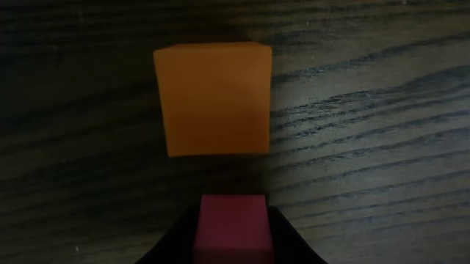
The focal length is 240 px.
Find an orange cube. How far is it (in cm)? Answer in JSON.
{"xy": [214, 74], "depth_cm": 5.1}
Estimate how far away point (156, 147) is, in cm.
8.7
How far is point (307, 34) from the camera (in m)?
0.074
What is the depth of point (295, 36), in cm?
7.4
